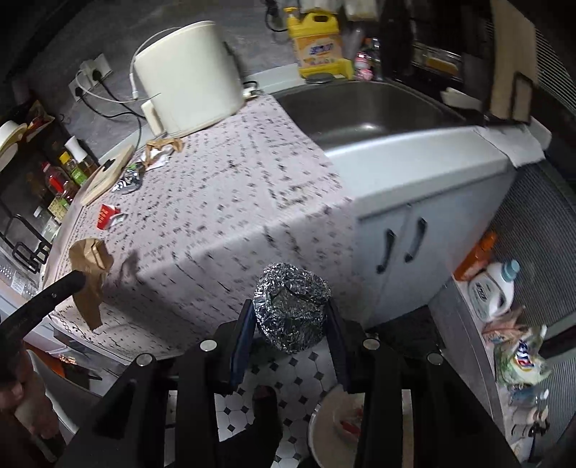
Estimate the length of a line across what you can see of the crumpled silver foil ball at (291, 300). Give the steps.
Actual size ≈ 4.5 cm
Endpoints: (283, 351), (297, 267)
Apparent size = √((297 - 283)² + (351 - 267)²) = 85 px
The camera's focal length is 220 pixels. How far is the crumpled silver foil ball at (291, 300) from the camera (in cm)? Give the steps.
Depth = focal length · actual size / apparent size = 220 · 4.5 / 85 = 11.6 cm
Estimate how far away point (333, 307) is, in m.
0.104
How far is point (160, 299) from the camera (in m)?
0.270
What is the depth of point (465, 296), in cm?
58.3
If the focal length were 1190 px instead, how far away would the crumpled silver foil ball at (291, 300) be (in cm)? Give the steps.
Depth = focal length · actual size / apparent size = 1190 · 4.5 / 85 = 63.0 cm
